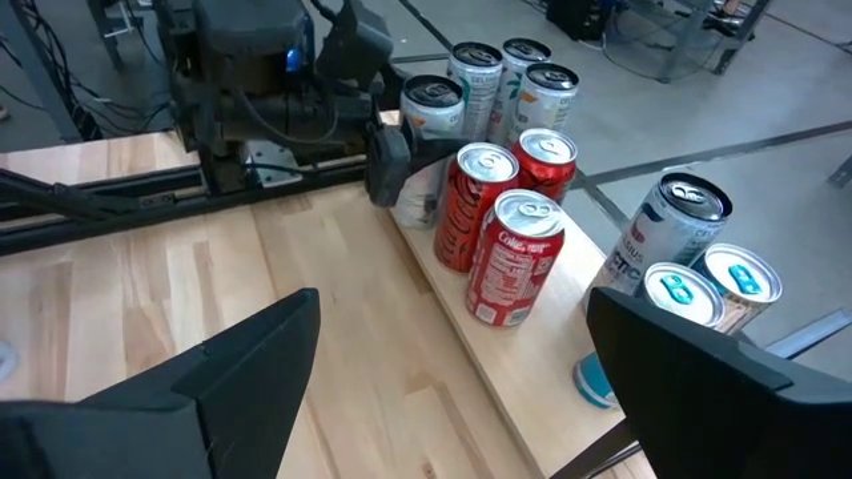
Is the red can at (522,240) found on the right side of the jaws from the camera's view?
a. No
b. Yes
b

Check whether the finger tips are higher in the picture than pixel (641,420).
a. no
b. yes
b

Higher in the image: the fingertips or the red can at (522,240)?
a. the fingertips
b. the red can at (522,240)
b

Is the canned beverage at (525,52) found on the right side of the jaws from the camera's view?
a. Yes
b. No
a

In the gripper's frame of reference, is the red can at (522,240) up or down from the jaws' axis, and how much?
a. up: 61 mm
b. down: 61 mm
b

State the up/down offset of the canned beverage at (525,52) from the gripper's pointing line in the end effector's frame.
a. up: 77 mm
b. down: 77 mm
a

